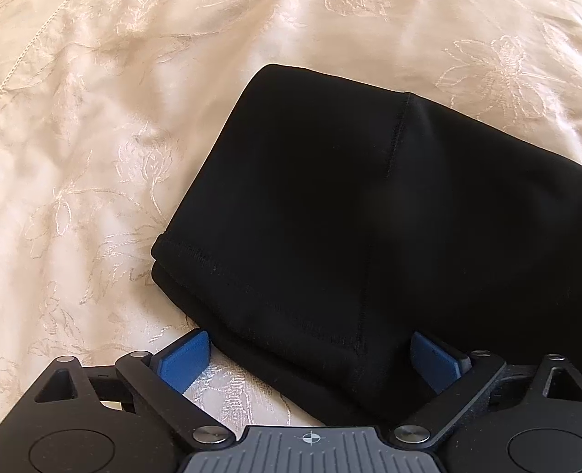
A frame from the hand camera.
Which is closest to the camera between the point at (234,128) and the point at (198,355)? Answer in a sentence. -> I'd say the point at (198,355).
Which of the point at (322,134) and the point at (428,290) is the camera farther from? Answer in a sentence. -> The point at (322,134) is the farther one.
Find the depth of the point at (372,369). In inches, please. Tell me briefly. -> Somewhere near 4.9in.
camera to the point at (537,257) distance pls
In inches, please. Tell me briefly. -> Around 4.7in.
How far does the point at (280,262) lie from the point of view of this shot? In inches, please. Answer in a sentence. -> The camera is 5.5in from the point at (280,262).
